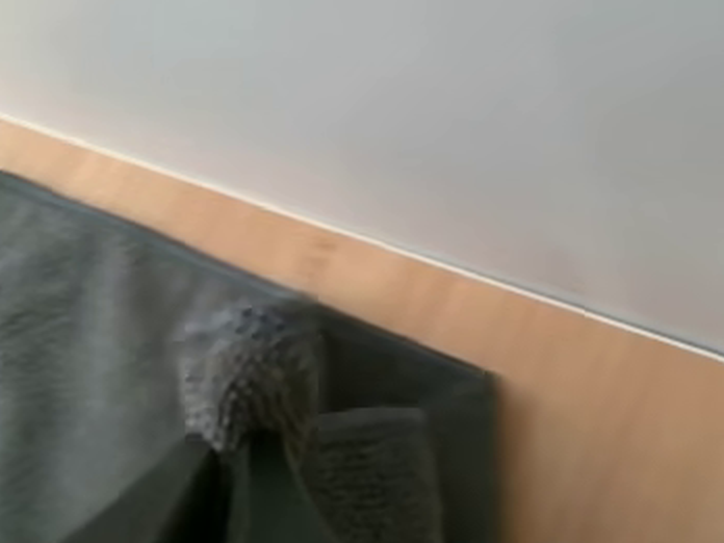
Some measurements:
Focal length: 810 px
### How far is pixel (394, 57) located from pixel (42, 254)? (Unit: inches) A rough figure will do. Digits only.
8

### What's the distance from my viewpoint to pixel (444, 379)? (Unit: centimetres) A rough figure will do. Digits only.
22

